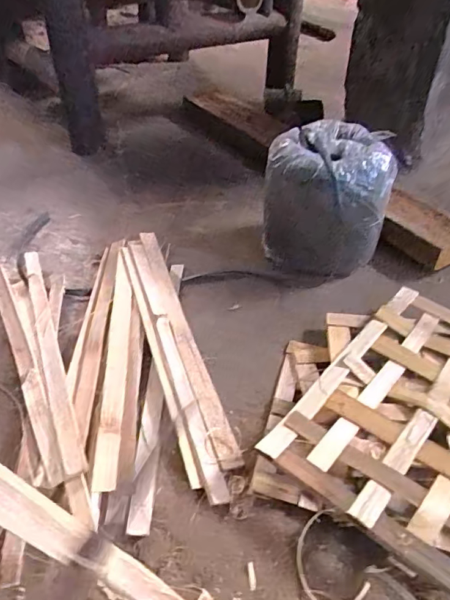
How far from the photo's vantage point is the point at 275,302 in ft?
2.276

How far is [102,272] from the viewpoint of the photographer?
0.705 meters

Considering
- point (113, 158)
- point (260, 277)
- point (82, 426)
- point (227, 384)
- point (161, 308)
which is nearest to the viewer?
point (82, 426)

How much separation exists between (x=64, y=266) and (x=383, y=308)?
1.636 ft

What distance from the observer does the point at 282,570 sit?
0.419m

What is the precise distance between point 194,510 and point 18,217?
2.174 ft

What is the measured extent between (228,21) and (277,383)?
3.038ft

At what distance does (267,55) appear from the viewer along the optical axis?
55.12 inches

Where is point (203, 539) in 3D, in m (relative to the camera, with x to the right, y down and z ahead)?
(-0.020, 0.226, 0.439)

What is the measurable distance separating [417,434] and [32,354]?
0.451m

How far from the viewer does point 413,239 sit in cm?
73.0

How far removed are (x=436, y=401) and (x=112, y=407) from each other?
0.357 m

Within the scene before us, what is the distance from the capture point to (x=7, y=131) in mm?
1269

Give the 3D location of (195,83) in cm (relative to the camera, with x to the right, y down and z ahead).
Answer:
(-10.6, -77.7, 166.9)

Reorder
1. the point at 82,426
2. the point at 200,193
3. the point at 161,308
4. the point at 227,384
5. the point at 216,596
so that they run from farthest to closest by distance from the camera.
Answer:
the point at 200,193 → the point at 161,308 → the point at 227,384 → the point at 82,426 → the point at 216,596

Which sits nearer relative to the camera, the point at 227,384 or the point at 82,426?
the point at 82,426

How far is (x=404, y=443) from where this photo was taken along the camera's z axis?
1.536ft

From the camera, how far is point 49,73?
1.164 meters

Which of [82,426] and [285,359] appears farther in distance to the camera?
[285,359]

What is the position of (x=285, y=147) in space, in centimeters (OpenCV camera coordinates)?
(8.6, -21.6, 65.9)

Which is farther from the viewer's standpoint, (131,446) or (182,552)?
(131,446)

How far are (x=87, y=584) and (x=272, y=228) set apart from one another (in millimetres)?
514

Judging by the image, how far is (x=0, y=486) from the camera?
0.244 meters
